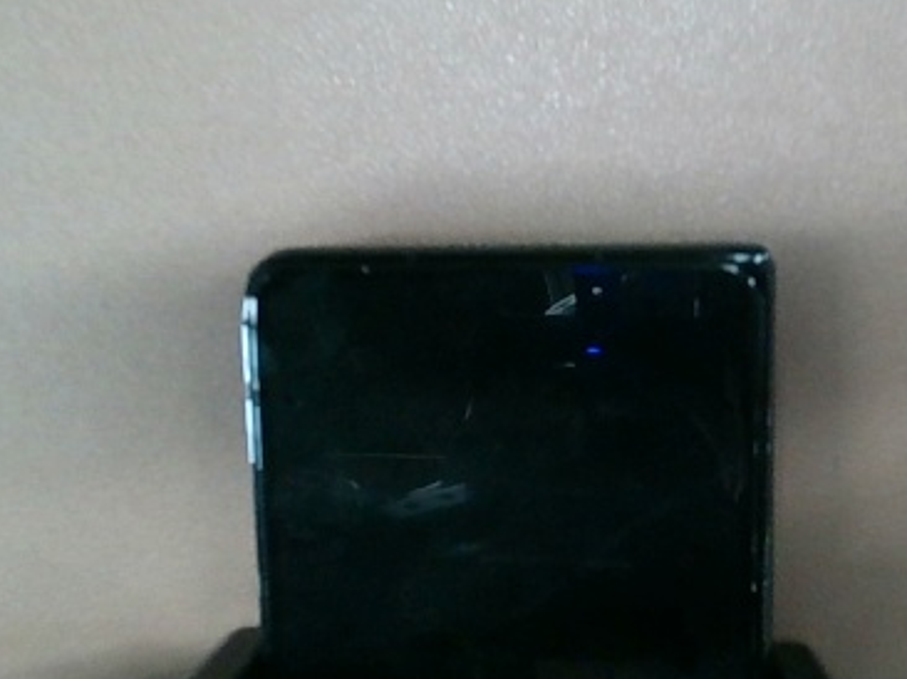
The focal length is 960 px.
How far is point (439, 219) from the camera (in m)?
0.137
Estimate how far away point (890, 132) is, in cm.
13.4
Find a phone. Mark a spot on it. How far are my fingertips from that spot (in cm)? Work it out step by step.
Where the fingertips would meet: pixel (522, 663), depth ≈ 16.4 cm
Phone: pixel (511, 439), depth ≈ 12.7 cm
Forward = object depth - fingertip depth = 12.7 - 16.4 = -3.7 cm
Right of the fingertips ≈ 0.1 cm
Down from the fingertips ≈ -4.4 cm
Distance = √(forward² + right² + down²) = √((-3.7)² + 0.1² + (-4.4)²) = 5.7 cm
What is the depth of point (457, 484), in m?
0.128
